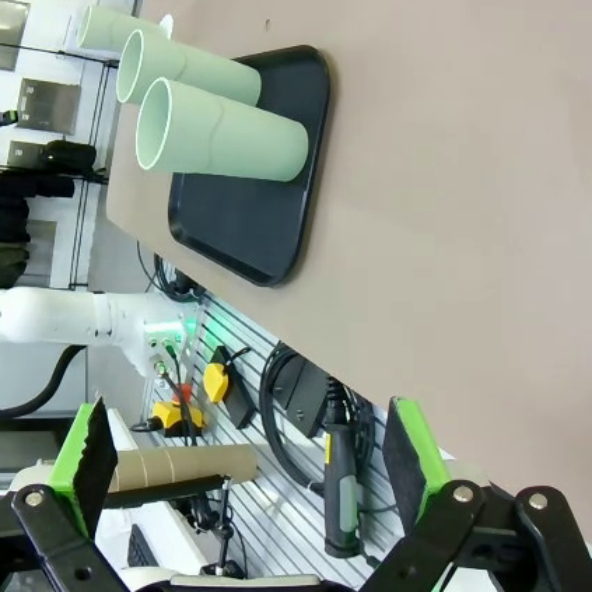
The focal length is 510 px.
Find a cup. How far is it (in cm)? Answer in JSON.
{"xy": [192, 129], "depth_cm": 43.0}
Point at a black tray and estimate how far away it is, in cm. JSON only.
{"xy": [244, 224], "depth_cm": 61.0}
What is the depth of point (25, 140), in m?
3.939
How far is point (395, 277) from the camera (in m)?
0.403
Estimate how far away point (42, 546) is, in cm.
8.8
